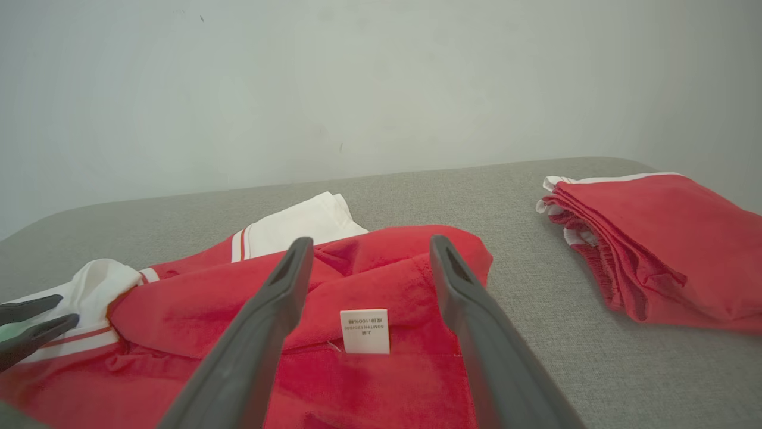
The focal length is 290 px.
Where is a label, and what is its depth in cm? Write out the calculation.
Pixel: (364, 322)
Opposite edges: (342, 333), (388, 330)
Apparent size = √((388 - 342)² + (333 - 330)²) = 46 px
True size ≈ 2.6 cm
Depth = focal length × true size / apparent size = 290 × 2.6 / 46 = 16.4 cm
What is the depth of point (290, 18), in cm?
45.8
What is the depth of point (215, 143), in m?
0.581
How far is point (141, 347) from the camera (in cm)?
20.7
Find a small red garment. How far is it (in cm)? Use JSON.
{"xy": [668, 242], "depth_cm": 18.7}
